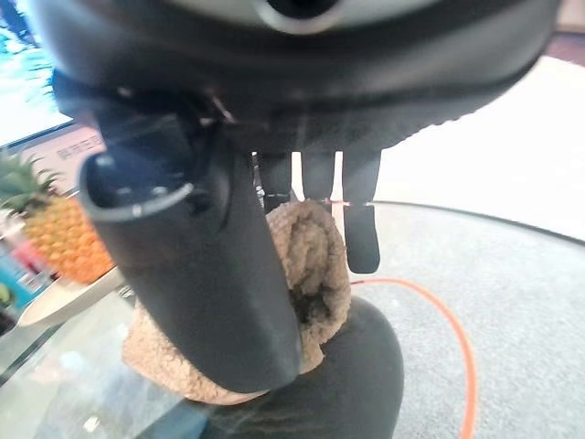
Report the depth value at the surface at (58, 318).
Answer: That's 32.4cm.
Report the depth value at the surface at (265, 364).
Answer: That's 8.4cm.
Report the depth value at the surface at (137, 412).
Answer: That's 19.2cm.
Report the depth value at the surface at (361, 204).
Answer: That's 11.4cm.
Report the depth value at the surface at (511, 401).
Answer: That's 35.5cm.
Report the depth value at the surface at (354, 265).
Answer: That's 12.3cm.
